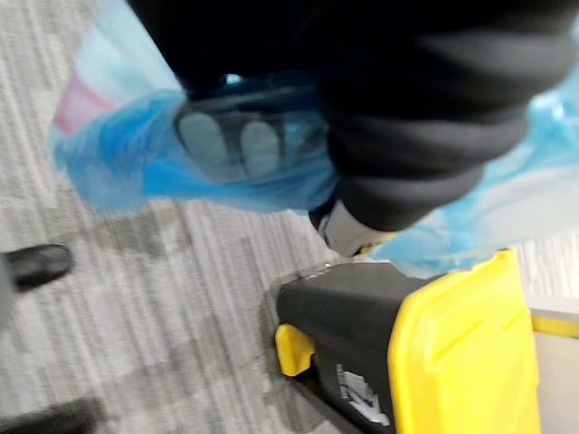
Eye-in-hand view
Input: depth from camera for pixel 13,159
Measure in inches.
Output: 18.7 in
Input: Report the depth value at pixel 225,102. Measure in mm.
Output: 85 mm
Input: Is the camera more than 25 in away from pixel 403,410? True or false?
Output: False
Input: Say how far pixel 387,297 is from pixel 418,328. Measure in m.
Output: 0.057 m
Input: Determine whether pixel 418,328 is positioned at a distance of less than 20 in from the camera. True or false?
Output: True
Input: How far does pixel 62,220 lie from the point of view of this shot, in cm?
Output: 50.5 cm
